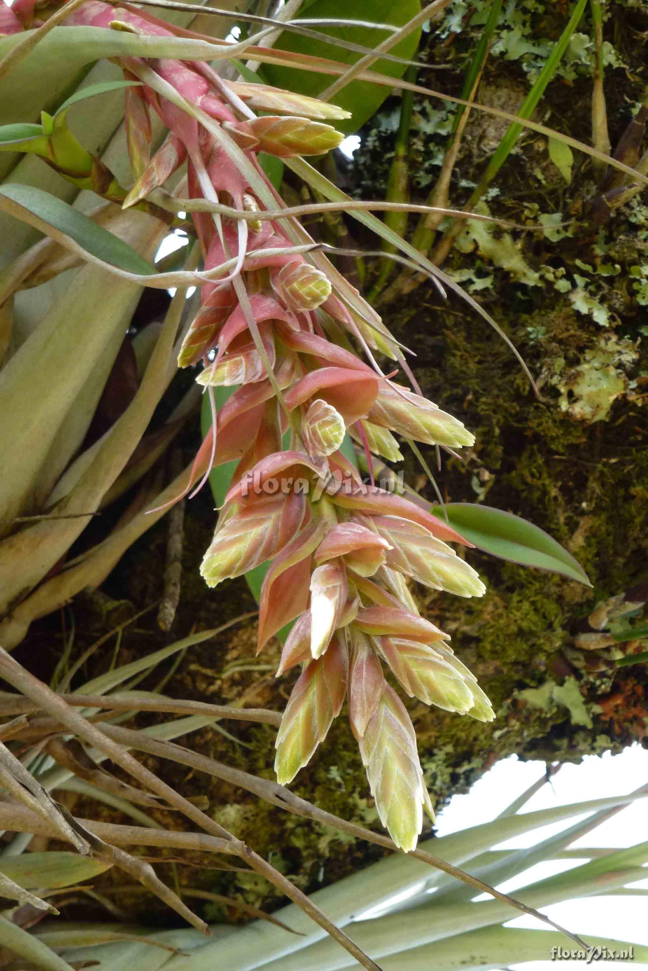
farther object (the pale green lichen at (x=596, y=379) | the green elliptic leaf at (x=511, y=539)): the pale green lichen
the thin dry twig at (x=311, y=811) distance from lens: 38.4 cm
viewer distance to point (x=518, y=294): 55.2 cm
point (x=241, y=433) depth: 29.2 cm
